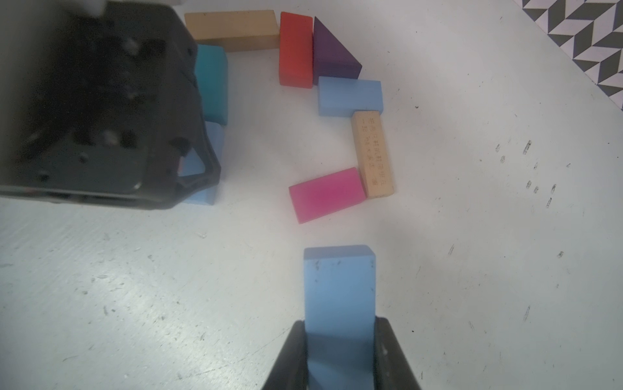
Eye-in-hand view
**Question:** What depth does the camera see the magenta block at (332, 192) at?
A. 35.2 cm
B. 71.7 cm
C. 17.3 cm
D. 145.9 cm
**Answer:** C. 17.3 cm

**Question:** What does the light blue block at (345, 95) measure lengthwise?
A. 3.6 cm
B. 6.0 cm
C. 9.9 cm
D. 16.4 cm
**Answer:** B. 6.0 cm

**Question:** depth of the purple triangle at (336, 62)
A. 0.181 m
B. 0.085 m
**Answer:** A. 0.181 m

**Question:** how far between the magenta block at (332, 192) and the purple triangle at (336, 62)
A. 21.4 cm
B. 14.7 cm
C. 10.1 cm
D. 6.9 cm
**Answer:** C. 10.1 cm

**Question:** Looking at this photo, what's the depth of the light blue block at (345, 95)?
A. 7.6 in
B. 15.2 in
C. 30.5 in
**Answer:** A. 7.6 in

